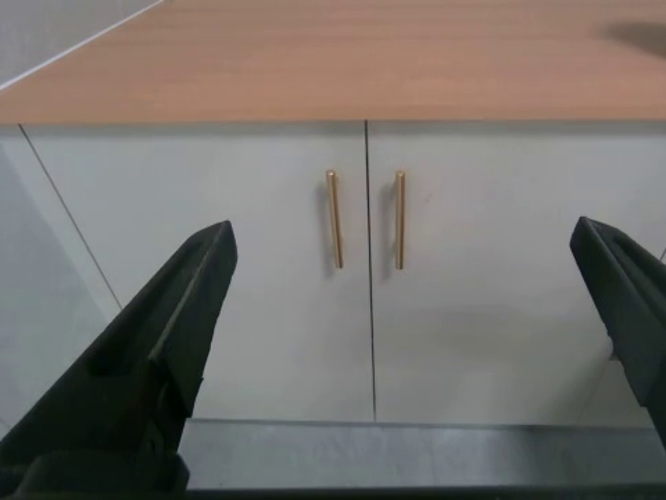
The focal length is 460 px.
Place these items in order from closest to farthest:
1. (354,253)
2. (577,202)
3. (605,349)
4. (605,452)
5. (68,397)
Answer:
(68,397) → (577,202) → (354,253) → (605,349) → (605,452)

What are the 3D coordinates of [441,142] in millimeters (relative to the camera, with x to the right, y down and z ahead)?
(125, -123, 516)

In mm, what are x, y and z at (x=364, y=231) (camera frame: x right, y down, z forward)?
(43, -25, 614)

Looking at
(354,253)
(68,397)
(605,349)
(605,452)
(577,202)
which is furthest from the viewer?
(605,452)

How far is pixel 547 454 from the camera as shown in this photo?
0.967 m

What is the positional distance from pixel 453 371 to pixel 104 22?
0.832 meters

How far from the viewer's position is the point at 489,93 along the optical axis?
49.8 centimetres

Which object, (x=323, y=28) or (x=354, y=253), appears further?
(x=323, y=28)

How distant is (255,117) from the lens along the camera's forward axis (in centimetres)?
50.8

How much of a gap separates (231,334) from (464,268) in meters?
0.400

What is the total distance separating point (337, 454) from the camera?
1.021m

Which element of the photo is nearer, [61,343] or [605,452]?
[61,343]

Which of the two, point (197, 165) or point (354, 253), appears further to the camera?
point (354, 253)

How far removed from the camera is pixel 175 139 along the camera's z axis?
546mm

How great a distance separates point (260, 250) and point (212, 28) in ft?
1.355

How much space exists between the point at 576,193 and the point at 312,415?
677mm

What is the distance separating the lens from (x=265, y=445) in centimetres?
105.2

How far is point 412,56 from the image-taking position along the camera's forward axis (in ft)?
2.043

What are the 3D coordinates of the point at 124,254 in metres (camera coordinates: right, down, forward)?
(-0.295, 0.007, 0.677)

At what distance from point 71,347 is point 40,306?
89 mm

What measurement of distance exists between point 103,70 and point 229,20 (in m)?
0.297

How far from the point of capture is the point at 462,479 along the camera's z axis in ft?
3.080

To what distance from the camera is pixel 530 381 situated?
814mm
